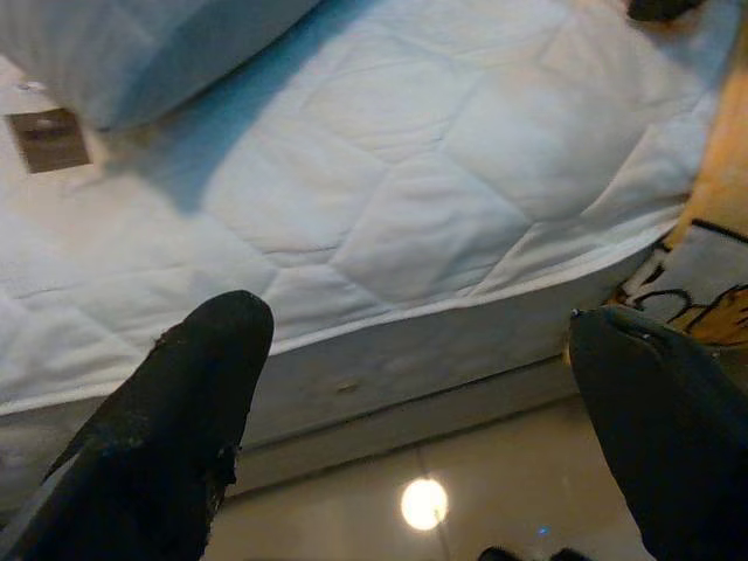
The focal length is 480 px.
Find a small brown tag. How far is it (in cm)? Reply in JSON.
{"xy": [50, 140], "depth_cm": 32.4}
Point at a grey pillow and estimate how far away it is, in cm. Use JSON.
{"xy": [120, 61], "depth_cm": 26.4}
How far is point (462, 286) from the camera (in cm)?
35.9
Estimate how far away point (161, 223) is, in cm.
34.1
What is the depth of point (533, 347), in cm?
49.0
